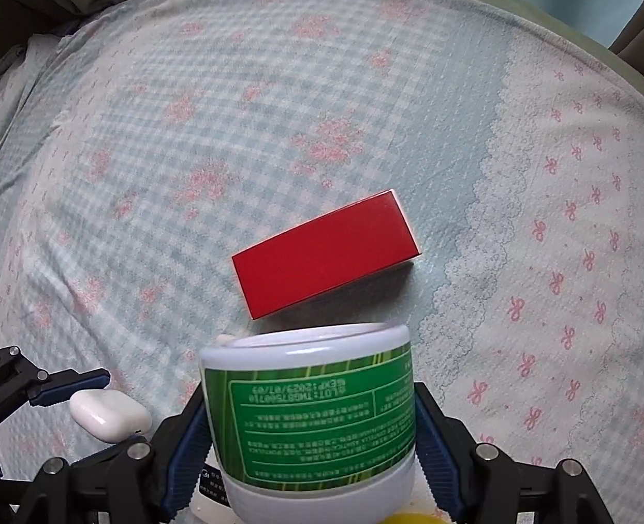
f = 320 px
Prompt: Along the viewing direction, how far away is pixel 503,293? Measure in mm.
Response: Approximately 188 mm

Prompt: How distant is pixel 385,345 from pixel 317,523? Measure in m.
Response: Approximately 0.052 m

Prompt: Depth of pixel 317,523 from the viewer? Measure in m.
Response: Approximately 0.062 m

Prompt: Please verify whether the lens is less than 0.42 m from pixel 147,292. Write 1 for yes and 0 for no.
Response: 1

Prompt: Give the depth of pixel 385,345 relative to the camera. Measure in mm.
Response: Approximately 78 mm

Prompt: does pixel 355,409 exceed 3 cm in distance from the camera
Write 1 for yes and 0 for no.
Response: 1

